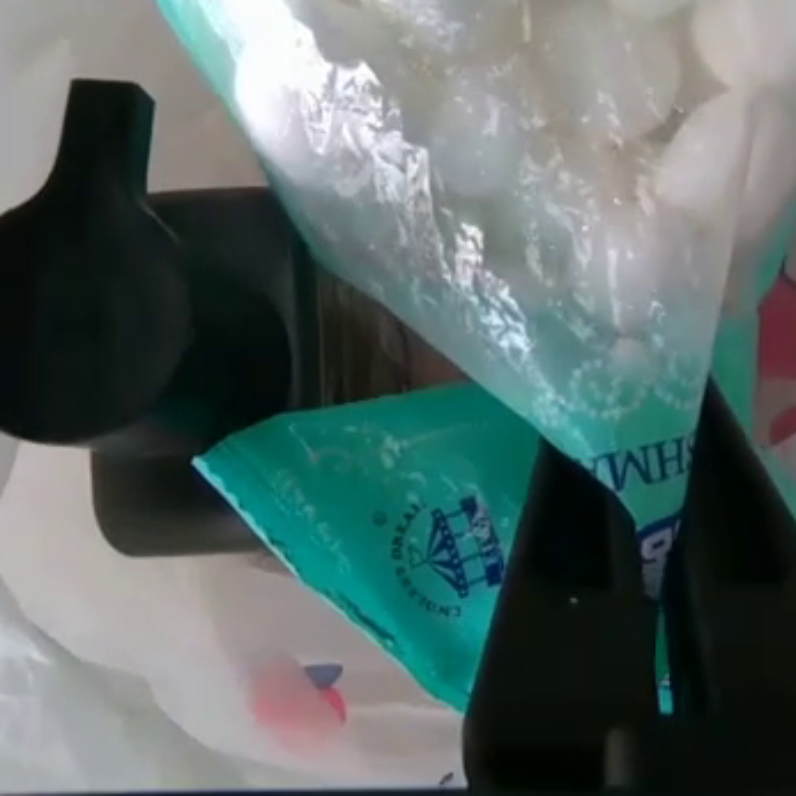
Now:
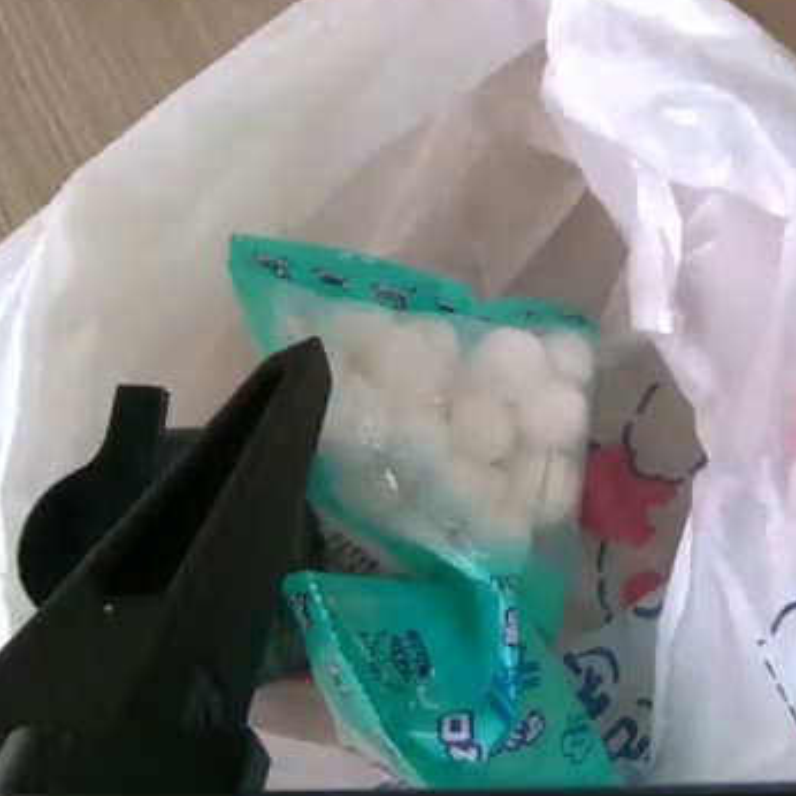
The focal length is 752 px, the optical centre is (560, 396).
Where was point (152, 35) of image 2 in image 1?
out of view
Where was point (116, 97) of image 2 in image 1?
out of view
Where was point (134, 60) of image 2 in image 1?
out of view
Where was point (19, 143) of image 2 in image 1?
out of view
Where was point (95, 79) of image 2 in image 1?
out of view
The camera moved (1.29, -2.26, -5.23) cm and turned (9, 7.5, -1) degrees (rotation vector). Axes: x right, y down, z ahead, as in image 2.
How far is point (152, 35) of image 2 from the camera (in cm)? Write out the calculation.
Match in image 1: out of view, so can't triangulate
Depth ≈ 31.6 cm
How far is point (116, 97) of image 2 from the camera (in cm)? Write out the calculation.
Match in image 1: out of view, so can't triangulate
Depth ≈ 30.5 cm
